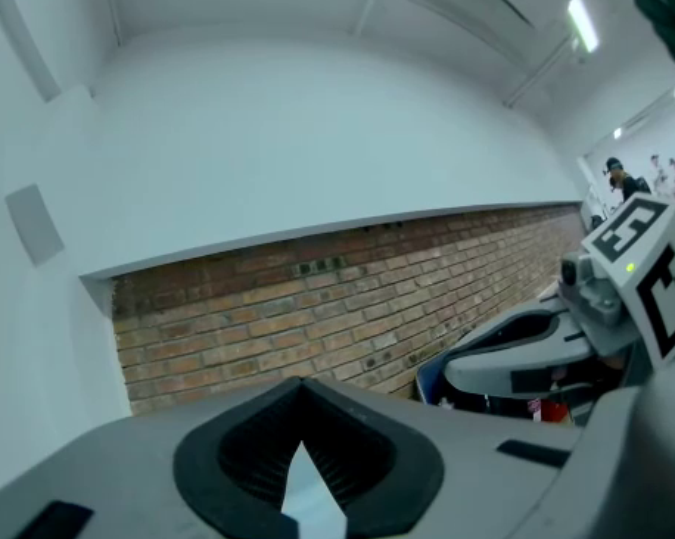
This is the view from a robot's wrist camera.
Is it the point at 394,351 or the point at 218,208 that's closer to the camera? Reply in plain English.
In the comparison between the point at 394,351 and the point at 218,208, the closer to the camera is the point at 218,208.
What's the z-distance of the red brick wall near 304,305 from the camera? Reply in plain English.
From the viewpoint of this photo, the red brick wall near 304,305 is 786 millimeters away.
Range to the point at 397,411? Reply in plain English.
The point at 397,411 appears at a camera distance of 74 millimeters.
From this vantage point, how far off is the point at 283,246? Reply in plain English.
The point at 283,246 lies at roughly 815 millimeters from the camera.
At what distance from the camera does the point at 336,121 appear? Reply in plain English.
The point at 336,121 lies at roughly 893 millimeters from the camera.
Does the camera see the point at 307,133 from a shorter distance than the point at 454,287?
Yes.
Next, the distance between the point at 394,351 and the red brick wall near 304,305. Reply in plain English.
distance from the point at 394,351 to the red brick wall near 304,305 is roughly 407 millimeters
